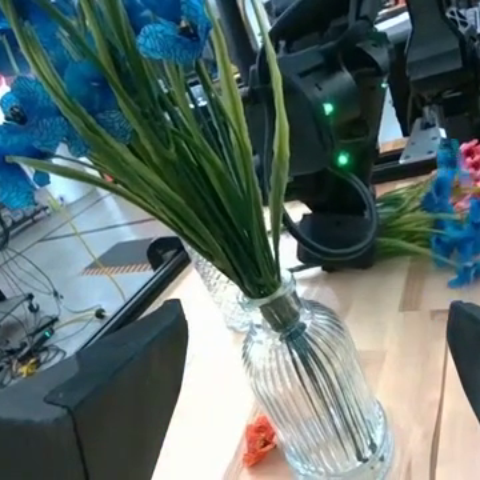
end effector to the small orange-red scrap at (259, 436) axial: 13 centimetres.
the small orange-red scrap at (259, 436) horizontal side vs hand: Left.
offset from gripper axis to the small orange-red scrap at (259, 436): Left: 3 centimetres, down: 16 centimetres.
